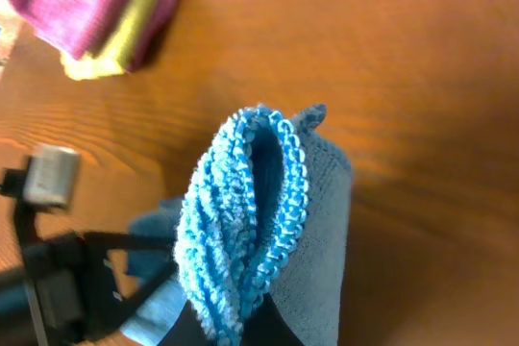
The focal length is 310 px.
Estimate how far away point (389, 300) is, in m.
0.171
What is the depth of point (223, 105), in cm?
28.1
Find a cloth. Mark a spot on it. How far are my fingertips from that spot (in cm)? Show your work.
Where the fingertips would meet: at (224, 286), depth ≈ 9.5 cm
Cloth: at (284, 168), depth ≈ 8.2 cm
Ahead = object depth − fingertip depth = 8.2 − 9.5 = -1.3 cm
Right of the fingertips ≈ 1.6 cm
Down from the fingertips ≈ -3.6 cm
Total distance = √(ahead² + right² + down²) = √((-1.3)² + 1.6² + (-3.6)²) = 4.1 cm
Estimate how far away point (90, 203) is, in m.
0.360
